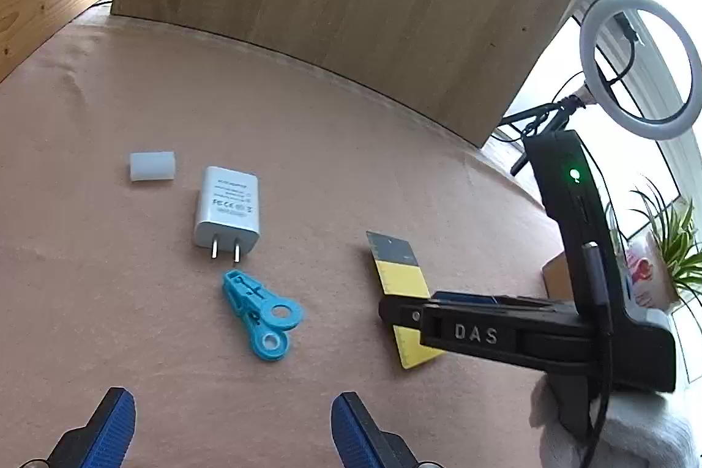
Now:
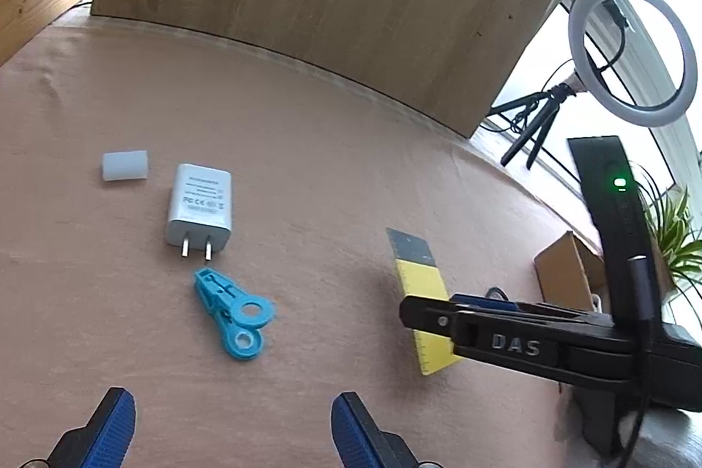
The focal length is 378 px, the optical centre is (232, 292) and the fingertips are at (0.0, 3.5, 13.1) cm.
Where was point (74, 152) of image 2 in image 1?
[97, 150]
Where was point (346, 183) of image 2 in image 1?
[363, 189]
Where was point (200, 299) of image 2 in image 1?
[228, 301]
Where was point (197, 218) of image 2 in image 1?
[227, 221]
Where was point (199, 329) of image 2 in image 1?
[227, 330]
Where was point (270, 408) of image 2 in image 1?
[295, 408]
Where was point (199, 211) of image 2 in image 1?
[228, 213]
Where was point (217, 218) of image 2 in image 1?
[246, 221]
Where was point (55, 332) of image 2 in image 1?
[82, 329]
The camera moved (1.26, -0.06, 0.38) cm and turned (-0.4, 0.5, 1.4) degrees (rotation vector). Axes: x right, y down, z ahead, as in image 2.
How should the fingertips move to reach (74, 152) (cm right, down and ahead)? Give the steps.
In image 1: (97, 150)
Lens distortion: too large to triangulate
Estimated depth ≈ 23.2 cm
Right of the camera ≈ -10.9 cm
Down from the camera ≈ -9.7 cm
Offset = (right, down, depth) − fingertips = (-10.9, -9.7, 23.2) − (0.0, 3.5, 13.1) = (-10.9, -13.2, 10.1) cm
Between the fingers? no
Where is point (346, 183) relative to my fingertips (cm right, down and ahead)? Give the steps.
In image 1: (363, 189)
Lens distortion: too large to triangulate
Estimated depth ≈ 28.9 cm
Right of the camera ≈ 9.3 cm
Down from the camera ≈ -8.9 cm
Offset = (right, down, depth) − fingertips = (9.3, -8.9, 28.9) − (0.0, 3.5, 13.1) = (9.3, -12.4, 15.8) cm
Between the fingers? no
